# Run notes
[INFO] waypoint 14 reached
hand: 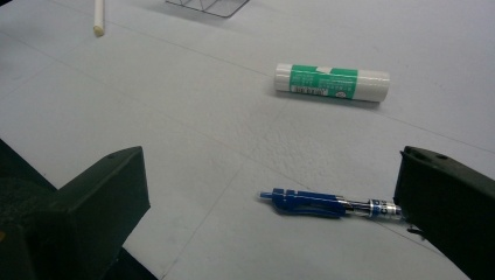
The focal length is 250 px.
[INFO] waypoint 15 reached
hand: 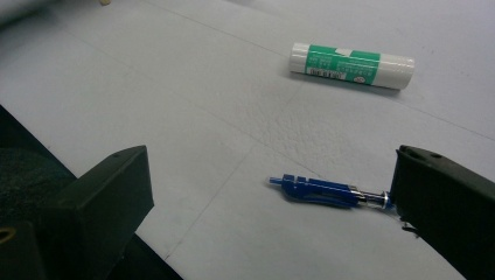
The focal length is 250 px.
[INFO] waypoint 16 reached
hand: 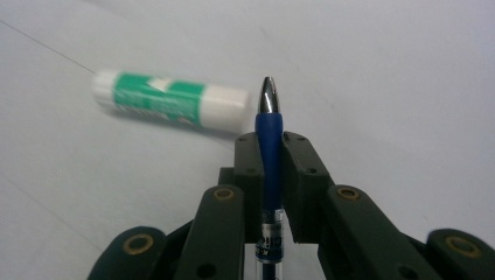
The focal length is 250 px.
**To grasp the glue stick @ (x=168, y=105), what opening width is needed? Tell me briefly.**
My estimate is 2.5 centimetres.

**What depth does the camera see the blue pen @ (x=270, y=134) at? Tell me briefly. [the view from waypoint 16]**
Approximately 10.1 centimetres.

